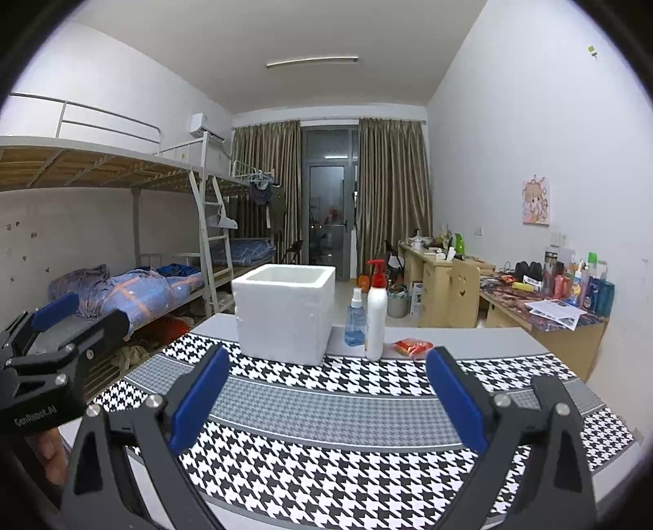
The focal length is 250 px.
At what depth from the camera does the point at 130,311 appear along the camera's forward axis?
1.03 metres

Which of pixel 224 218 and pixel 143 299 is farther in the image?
pixel 224 218

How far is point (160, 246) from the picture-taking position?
8.201 feet

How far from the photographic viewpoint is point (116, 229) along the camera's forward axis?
1.81 meters

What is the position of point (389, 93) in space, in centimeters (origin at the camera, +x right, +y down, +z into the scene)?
(98.6, -290.1, 305.1)

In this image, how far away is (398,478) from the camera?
20.9 cm

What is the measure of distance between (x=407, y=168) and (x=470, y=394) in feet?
13.50

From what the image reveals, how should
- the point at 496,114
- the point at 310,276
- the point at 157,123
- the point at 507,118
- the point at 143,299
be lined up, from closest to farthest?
the point at 310,276, the point at 143,299, the point at 507,118, the point at 496,114, the point at 157,123

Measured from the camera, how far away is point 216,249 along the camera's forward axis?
10.976ft

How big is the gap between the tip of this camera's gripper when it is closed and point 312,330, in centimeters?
31.7

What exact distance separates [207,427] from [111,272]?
8.104 feet

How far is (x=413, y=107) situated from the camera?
336.0cm

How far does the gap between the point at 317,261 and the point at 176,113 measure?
3.26m

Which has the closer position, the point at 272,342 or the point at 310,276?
the point at 272,342

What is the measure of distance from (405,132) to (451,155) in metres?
1.22

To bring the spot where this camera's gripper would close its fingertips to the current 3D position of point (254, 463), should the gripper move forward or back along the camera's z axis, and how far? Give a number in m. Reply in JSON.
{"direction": "forward", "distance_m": 0.100}

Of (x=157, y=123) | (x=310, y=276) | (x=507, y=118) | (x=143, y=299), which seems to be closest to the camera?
(x=310, y=276)

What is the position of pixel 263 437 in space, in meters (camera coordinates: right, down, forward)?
(-0.084, 0.211, 0.275)

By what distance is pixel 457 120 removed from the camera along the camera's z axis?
2230mm

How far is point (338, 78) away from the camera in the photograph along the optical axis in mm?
2743

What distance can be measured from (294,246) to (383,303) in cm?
265.0

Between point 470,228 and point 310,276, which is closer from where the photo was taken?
point 310,276

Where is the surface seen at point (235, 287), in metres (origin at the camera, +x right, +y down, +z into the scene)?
(-0.171, 0.017, 0.447)

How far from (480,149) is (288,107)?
3.31 m

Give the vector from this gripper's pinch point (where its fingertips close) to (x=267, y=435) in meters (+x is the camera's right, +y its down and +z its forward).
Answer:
(-0.081, 0.174, 0.150)

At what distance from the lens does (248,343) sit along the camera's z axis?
0.47 meters

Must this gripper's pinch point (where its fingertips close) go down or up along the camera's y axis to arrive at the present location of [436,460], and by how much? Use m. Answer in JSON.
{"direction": "down", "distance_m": 0.189}
